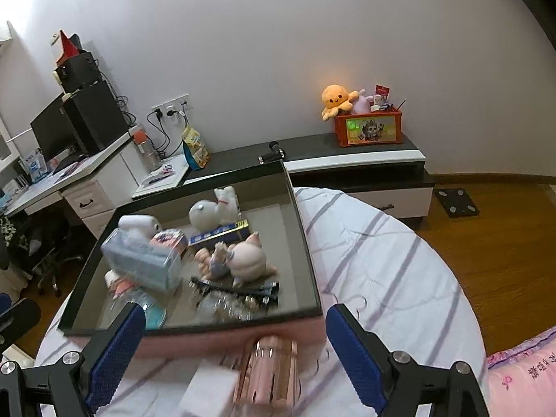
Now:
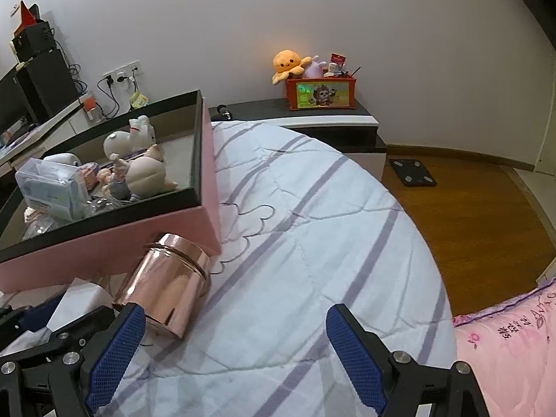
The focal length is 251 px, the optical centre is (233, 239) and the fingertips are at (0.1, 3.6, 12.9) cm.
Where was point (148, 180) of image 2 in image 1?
[253, 270]
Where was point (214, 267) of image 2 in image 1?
[321, 355]
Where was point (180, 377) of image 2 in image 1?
out of view
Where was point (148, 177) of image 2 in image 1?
[253, 267]
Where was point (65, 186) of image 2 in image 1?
[160, 265]
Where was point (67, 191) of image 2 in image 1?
[163, 270]
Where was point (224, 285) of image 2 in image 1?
[331, 371]
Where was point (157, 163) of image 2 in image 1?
[259, 251]
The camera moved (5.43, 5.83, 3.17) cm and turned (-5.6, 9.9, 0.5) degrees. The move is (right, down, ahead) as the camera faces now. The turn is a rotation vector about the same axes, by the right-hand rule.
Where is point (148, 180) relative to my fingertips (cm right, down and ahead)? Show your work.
Same point in image 1: (253, 270)
Lens distortion: small
Corrected for the turn = (253, 270) rotated by (5.6, -9.9, -0.5) degrees = (210, 245)
Shift in y = 245 − 180 = 65 px
Pixels from centre = 245 − 239 = 6 px
Depth = (focal length × move down − pixels from centre × move ahead) / shift = (251 × 5.83 − 6 × 3.17) / 65 = (1463.33 − 19.02) / 65 = 1444.31 / 65 = 22.2 cm
Right of the camera ≈ -8.1 cm
Down from the camera ≈ -5.5 cm
From the fingertips = (right, down, depth) − fingertips = (-8.1, -5.5, 22.2) − (0.1, 3.6, 12.9) = (-8.2, -9.1, 9.3) cm
Between the fingers? no
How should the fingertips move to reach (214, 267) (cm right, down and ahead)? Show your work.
Same point in image 1: (321, 355)
Lens distortion: too large to triangulate
Depth by eye ≈ 17.2 cm
Right of the camera = (x − centre x) × depth / focal length = (214 − 233) × 17.2 / 251 = -1.3 cm
Down from the camera = (y − centre y) × depth / focal length = (267 − 239) × 17.2 / 251 = 1.9 cm
From the fingertips = (right, down, depth) − fingertips = (-1.3, 1.9, 17.2) − (0.1, 3.6, 12.9) = (-1.4, -1.7, 4.3) cm
Between the fingers? no
